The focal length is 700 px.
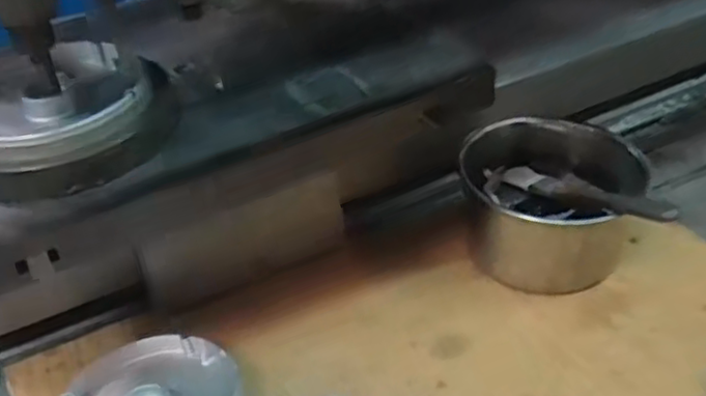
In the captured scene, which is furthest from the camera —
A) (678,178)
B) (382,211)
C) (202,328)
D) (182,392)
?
(678,178)

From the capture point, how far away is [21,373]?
54.7 centimetres

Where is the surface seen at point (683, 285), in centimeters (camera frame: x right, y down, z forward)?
(28.6, 7.6, 63.0)

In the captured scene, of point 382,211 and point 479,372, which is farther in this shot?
point 382,211

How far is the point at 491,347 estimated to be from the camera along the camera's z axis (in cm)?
55.9

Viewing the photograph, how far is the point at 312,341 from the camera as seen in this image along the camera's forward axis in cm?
58.2

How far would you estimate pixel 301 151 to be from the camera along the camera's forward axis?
0.53m

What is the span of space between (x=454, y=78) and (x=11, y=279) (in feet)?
1.14

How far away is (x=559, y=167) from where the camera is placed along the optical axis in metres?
0.64

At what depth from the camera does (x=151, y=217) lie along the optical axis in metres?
0.52

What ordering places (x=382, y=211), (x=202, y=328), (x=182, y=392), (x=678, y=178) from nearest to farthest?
(x=182, y=392) → (x=202, y=328) → (x=382, y=211) → (x=678, y=178)

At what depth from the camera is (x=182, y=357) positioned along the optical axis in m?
0.54

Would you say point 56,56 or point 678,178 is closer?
point 56,56

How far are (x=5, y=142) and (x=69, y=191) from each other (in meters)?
0.05

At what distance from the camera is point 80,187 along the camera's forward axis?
1.499ft

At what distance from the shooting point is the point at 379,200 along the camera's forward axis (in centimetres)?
68.1

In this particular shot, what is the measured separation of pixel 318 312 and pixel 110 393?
0.19m

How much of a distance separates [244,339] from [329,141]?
182 mm

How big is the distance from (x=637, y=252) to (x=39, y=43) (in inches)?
22.26

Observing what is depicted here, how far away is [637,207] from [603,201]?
27 mm

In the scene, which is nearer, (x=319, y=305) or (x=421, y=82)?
(x=421, y=82)

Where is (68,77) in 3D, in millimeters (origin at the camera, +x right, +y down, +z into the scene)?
(-208, -89, 503)

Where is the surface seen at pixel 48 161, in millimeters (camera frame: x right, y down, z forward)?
(-206, -25, 462)
